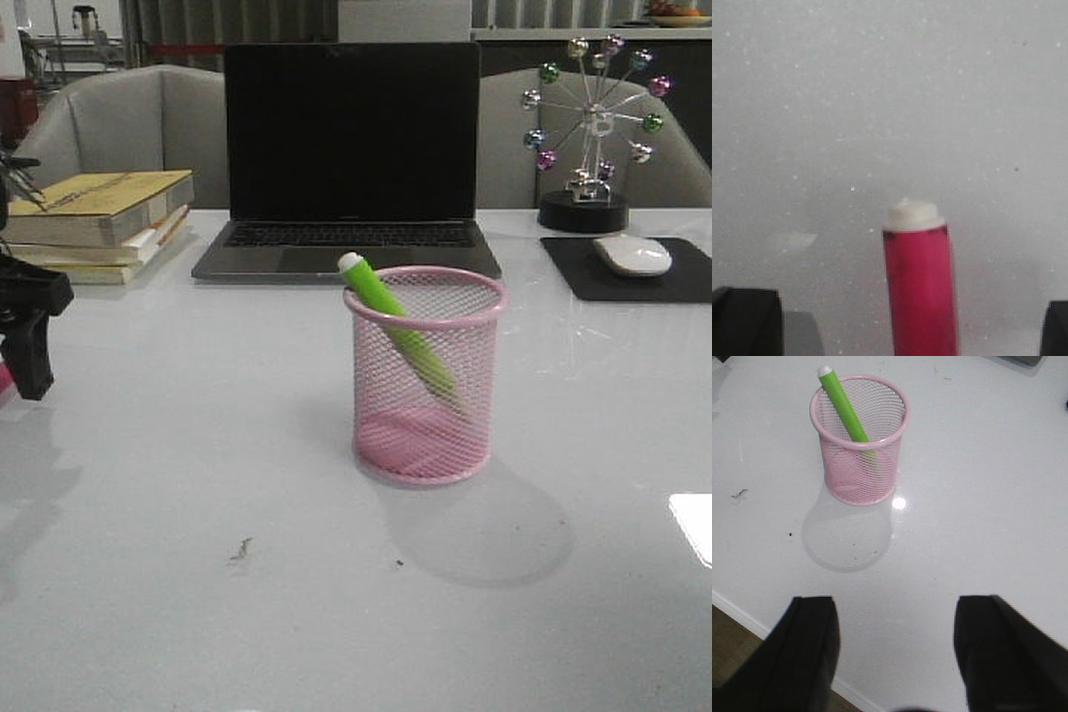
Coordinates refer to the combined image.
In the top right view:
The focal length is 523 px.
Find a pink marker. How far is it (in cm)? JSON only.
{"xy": [921, 341], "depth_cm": 12.2}
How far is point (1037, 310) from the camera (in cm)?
13.3
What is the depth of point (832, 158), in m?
0.129
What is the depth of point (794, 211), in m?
0.130
